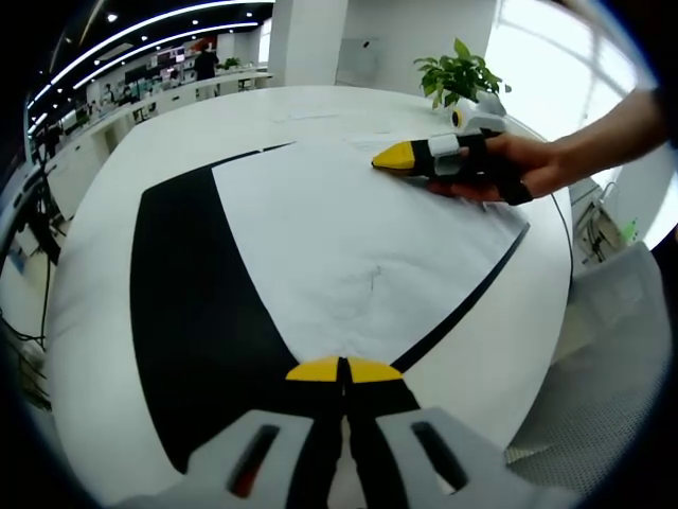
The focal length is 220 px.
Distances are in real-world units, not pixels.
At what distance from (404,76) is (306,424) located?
125.15 inches

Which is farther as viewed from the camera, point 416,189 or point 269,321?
point 416,189

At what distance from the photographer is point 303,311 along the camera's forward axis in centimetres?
13.9

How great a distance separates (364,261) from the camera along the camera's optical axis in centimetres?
16.9

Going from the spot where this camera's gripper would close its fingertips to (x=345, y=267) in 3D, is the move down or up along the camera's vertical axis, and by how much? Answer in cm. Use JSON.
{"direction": "up", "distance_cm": 4.9}

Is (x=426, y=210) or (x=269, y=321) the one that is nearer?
(x=269, y=321)

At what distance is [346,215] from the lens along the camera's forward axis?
0.203 meters

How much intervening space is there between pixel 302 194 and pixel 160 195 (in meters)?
0.188

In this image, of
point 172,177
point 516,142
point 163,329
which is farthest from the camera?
point 172,177

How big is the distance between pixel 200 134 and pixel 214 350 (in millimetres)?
434

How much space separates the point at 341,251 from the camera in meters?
0.174

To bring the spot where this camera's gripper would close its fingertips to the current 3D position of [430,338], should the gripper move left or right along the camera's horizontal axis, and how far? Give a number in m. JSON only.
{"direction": "right", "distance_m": 0.057}

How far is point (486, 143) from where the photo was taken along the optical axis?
18.5cm

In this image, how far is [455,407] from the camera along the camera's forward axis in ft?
0.347

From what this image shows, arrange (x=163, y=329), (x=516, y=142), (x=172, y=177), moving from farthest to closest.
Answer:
(x=172, y=177)
(x=516, y=142)
(x=163, y=329)

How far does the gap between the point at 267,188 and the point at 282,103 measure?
0.482m

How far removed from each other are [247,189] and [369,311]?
0.584 ft

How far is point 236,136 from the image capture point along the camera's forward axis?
0.327 m

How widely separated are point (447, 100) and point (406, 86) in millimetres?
2226

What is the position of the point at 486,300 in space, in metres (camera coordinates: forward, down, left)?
(0.164, 0.041, -0.128)

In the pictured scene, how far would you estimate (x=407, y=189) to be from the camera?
24.2 centimetres

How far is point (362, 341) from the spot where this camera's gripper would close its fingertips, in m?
0.017

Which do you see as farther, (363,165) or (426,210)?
(363,165)

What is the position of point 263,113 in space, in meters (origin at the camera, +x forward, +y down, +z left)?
(0.435, -0.337, 0.188)

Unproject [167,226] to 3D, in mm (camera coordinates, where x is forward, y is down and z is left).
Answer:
(174, -28, 175)

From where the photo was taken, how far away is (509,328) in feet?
0.481

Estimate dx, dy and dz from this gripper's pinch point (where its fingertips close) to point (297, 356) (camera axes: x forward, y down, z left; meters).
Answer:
(0.004, 0.002, 0.030)
